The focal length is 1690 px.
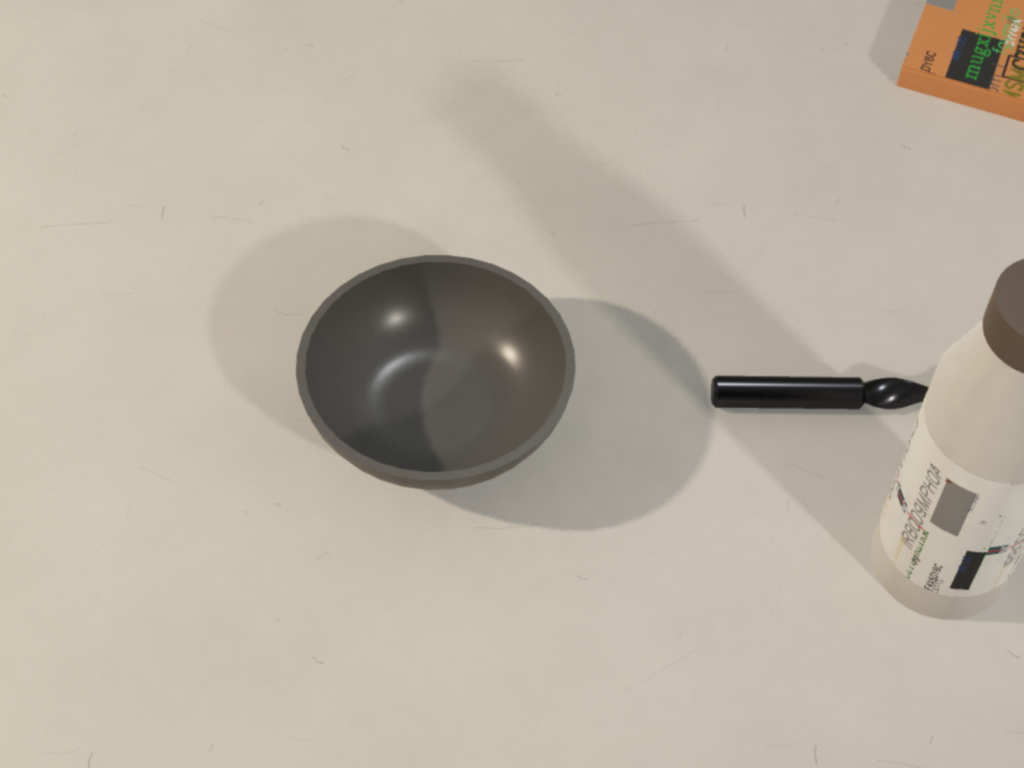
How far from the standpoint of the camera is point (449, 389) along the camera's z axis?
0.568 meters

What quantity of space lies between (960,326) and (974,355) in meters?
0.150

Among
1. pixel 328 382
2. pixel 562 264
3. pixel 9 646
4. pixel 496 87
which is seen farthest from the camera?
pixel 496 87

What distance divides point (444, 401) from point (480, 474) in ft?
0.170

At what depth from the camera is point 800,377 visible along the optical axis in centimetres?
56.6

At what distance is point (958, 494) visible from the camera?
1.549 feet

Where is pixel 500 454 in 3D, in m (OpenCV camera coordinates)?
(-0.004, 0.023, 0.548)

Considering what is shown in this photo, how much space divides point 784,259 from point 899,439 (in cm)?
8.3

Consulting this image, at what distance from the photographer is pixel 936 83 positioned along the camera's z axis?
652mm

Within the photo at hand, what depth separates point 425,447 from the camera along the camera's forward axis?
55.4 cm

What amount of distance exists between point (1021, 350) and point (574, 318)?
19.6 cm

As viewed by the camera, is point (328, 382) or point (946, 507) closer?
point (946, 507)

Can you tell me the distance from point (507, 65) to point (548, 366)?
0.159 m

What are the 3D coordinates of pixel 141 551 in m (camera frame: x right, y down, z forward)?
(-0.117, 0.053, 0.534)

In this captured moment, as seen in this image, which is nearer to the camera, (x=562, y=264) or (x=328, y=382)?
(x=328, y=382)

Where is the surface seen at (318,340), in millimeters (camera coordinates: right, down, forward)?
(-63, -14, 554)

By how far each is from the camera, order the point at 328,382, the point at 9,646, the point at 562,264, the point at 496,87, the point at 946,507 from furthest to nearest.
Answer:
1. the point at 496,87
2. the point at 562,264
3. the point at 328,382
4. the point at 9,646
5. the point at 946,507

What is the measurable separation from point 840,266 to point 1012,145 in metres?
0.094

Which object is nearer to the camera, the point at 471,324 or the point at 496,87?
the point at 471,324

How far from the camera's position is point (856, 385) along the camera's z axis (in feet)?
1.847

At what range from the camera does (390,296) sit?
1.876ft

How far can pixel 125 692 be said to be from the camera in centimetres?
50.6

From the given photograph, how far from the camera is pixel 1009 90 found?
2.120 ft
